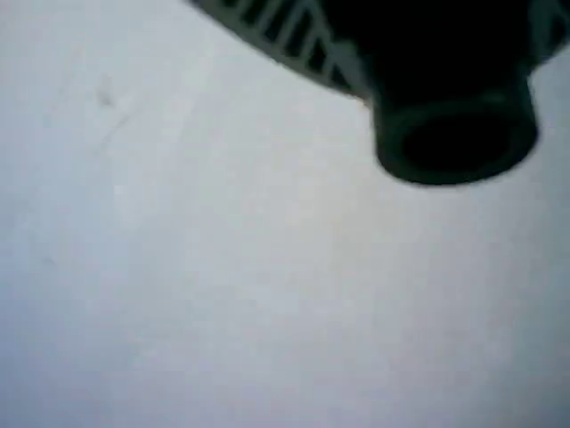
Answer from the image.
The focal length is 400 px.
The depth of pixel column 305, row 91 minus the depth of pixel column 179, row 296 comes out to -46 mm.
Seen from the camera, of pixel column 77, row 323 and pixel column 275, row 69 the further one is pixel column 77, row 323.
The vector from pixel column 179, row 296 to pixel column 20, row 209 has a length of 100 mm.
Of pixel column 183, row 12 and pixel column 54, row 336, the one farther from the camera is pixel column 54, row 336.
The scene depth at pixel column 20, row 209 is 224 mm.
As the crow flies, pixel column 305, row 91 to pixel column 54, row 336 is 218 mm.
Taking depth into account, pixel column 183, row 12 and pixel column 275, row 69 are 49 mm apart.
